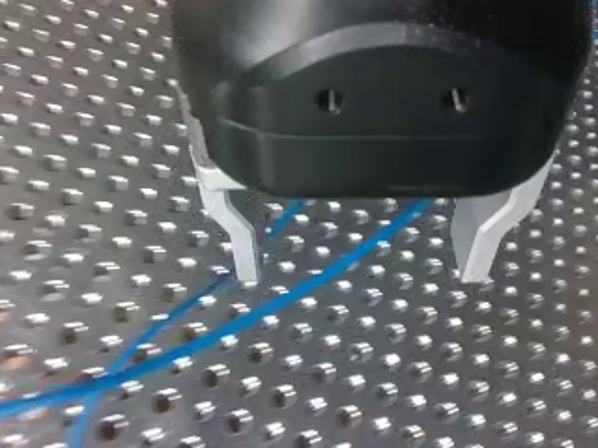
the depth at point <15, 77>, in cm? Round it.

It's roughly 28 cm from the lens.

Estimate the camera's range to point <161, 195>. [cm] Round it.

26 cm, roughly.

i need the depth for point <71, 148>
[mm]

264 mm.

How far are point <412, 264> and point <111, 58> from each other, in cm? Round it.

Approximately 19 cm.

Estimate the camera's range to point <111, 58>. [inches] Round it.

Estimated at 12 in.

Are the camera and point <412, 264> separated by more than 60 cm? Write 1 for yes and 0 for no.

0

